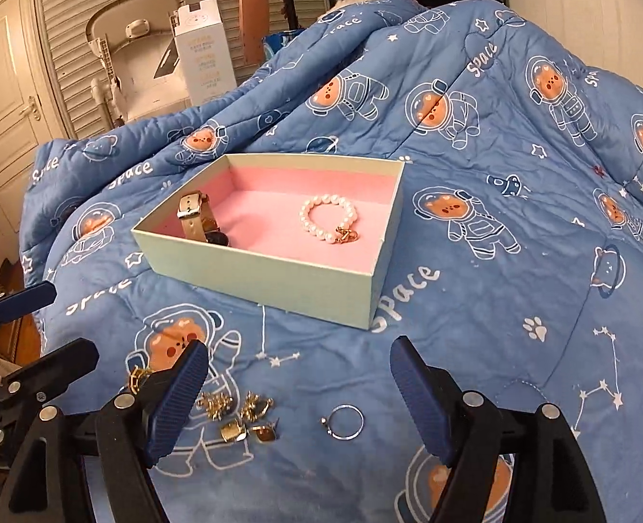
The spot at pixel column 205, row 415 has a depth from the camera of 13.8 cm.
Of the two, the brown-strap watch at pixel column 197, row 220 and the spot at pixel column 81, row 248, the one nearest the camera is the brown-strap watch at pixel column 197, row 220.
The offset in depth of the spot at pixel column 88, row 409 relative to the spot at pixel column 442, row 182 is -17.7 cm.
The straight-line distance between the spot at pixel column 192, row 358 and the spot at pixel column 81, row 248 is 28.1 cm.
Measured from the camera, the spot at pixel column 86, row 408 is 12.8 cm away.
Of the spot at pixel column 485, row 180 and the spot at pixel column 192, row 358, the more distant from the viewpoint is the spot at pixel column 485, row 180.
